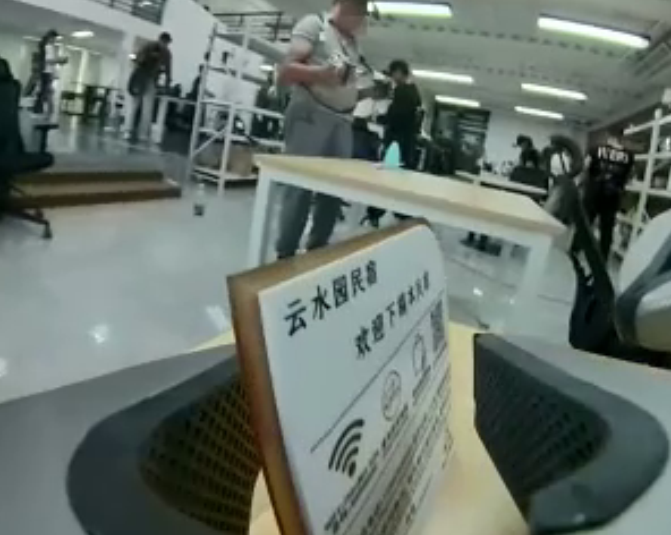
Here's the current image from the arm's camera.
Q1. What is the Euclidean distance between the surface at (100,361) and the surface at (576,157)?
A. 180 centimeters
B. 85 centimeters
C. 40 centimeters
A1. A

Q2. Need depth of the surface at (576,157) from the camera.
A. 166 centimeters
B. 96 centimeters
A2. B

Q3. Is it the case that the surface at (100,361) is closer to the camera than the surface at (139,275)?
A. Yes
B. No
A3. A

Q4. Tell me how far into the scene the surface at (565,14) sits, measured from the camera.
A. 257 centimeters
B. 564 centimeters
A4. A

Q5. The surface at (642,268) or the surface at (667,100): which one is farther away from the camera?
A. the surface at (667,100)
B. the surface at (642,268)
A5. A

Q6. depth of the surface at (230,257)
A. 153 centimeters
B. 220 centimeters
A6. B

